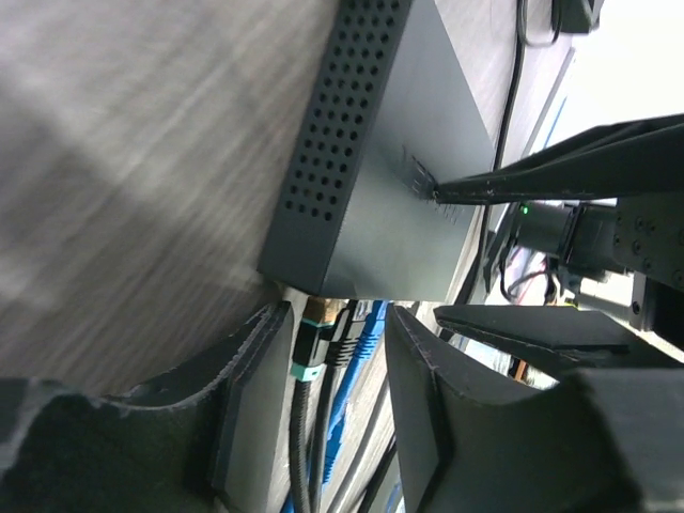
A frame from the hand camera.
Pixel (361,312) is at a depth of one hundred seventy-eight millimetres.
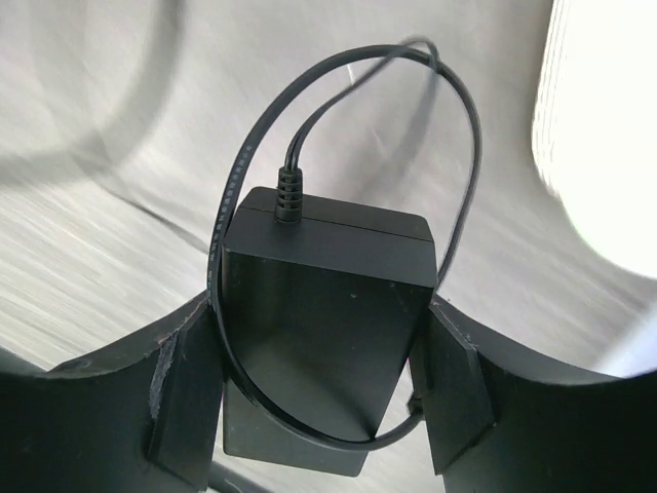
Pixel (56,237) is at a depth of two hundred ninety-five millimetres.
